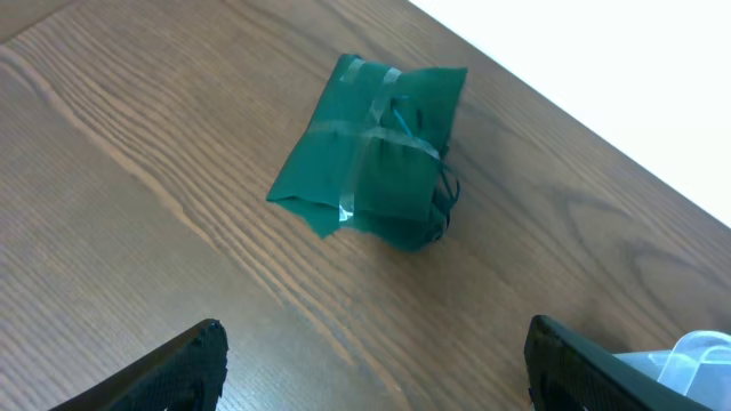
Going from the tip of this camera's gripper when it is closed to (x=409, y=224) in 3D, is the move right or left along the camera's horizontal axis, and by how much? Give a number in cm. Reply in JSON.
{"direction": "right", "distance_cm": 3.4}

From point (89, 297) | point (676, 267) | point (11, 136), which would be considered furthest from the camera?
point (676, 267)

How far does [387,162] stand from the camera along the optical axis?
0.313 m

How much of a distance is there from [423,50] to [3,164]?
413 millimetres

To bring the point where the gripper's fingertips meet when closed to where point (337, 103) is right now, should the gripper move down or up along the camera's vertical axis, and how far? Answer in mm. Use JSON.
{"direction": "up", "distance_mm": 127}

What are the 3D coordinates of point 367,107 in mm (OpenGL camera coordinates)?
(-1, 88, -333)

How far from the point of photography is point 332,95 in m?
0.342

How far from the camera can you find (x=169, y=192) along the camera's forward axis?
329 mm

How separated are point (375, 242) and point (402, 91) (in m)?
0.139

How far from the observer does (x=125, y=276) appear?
0.302 m

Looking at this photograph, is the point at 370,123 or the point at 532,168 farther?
the point at 532,168

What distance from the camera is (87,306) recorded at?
0.292 m

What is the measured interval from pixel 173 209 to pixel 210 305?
0.092 meters

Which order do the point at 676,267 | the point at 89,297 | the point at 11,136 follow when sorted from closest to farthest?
the point at 89,297 < the point at 11,136 < the point at 676,267

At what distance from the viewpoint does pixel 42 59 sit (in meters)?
0.354

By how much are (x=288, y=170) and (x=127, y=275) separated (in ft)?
0.517

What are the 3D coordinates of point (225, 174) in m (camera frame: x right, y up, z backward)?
(-0.131, 0.029, -0.341)

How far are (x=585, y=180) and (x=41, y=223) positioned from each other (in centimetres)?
50.9

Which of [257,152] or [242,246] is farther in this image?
[257,152]

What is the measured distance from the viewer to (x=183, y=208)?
1.071 ft

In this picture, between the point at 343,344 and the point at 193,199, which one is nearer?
the point at 343,344

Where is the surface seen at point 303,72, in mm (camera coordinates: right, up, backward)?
(-68, 139, -386)

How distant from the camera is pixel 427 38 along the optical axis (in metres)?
0.422

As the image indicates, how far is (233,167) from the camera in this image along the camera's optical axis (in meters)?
0.344

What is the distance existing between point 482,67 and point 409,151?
0.174 meters

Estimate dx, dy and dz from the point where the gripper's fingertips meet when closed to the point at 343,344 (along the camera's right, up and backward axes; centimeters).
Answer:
(-2.0, -8.1, -21.2)

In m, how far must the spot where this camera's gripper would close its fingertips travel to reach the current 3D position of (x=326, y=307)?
0.228
